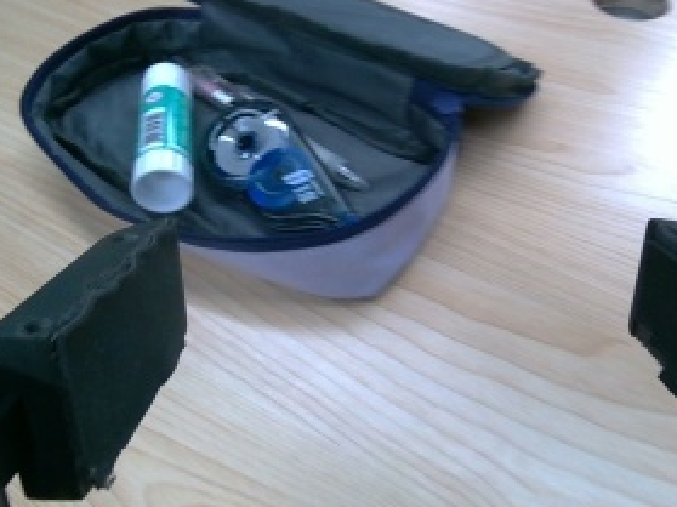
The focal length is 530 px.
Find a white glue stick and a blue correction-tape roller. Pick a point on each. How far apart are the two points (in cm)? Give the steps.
White glue stick: pixel (161, 134), depth ≈ 24.2 cm
Blue correction-tape roller: pixel (270, 163), depth ≈ 24.5 cm
Difference in the image plane ≈ 5.2 cm
Depth difference = 24.5 − 24.2 = 0.3 cm
Straight-line distance = √(difference in the image plane² + depth difference²) = √(5.2² + 0.3²) = 5.2 cm
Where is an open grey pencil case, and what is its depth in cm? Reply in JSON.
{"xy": [338, 253], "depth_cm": 20.2}
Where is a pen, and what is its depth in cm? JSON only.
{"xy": [338, 168], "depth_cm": 25.7}
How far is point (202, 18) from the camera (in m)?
0.314
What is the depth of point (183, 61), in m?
0.323
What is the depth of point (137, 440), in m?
0.188
